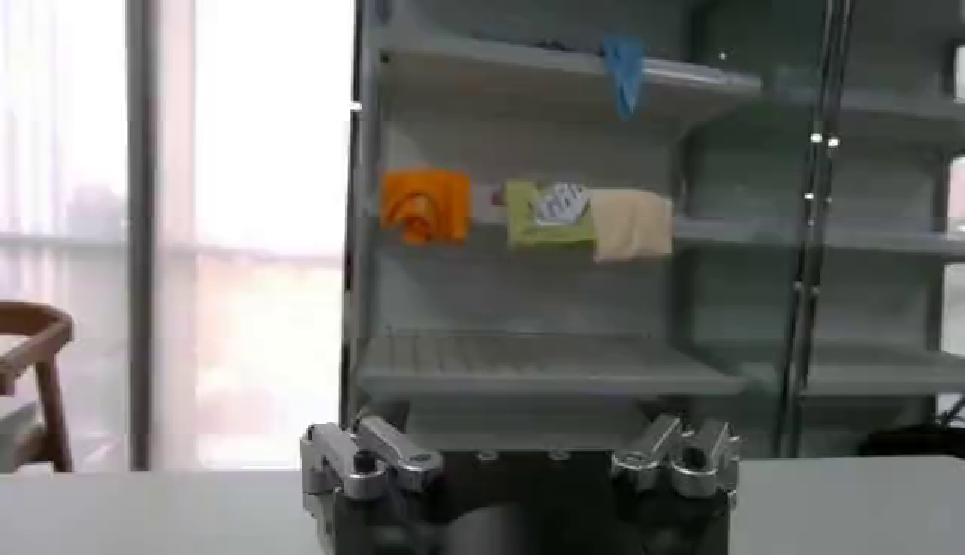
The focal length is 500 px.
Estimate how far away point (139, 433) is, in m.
1.544
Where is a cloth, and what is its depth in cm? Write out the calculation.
Location: (424, 207)
Edges: (380, 207), (469, 207)
Size in pixels = 469 - 380 = 89 px
True size ≈ 18.1 cm
Distance from the camera = focal length * true size / size in pixels = 500 * 18.1 / 89 = 101.7 cm
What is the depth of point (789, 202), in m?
1.087
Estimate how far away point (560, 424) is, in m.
1.478
